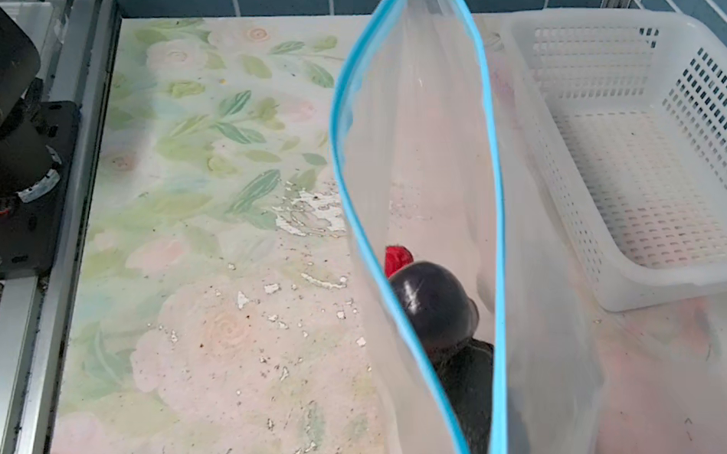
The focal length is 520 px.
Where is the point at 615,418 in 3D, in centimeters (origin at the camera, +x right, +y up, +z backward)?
(20.3, -14.6, -37.8)

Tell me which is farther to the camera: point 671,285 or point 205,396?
point 205,396

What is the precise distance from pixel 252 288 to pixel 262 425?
11.4cm

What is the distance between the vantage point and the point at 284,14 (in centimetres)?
78.5

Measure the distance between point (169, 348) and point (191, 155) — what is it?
7.95 inches

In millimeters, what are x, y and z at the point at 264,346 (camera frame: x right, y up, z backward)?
(-72, -90, -435)

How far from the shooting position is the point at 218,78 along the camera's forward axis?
649mm

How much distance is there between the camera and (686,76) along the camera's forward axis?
550 millimetres

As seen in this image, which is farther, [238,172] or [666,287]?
[238,172]

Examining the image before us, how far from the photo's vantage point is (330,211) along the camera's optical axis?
0.521 meters

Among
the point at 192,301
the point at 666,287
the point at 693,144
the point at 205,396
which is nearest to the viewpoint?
the point at 666,287

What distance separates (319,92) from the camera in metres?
0.636

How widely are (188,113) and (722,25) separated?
25.68 inches

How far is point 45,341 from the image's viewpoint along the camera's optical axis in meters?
0.446

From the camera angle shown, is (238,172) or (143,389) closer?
(143,389)

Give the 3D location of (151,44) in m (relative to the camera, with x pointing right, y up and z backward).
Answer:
(-0.231, 0.194, -0.686)

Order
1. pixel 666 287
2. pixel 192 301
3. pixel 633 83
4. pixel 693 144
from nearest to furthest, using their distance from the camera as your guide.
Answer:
1. pixel 666 287
2. pixel 192 301
3. pixel 693 144
4. pixel 633 83

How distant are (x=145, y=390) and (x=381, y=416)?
0.170 meters

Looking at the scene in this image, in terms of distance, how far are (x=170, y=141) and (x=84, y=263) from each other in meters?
0.146

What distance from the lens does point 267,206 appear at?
52.6 centimetres

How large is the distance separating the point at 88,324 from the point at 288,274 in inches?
5.79

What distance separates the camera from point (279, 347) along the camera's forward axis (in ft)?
1.421

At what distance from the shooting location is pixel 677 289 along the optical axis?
0.346 metres
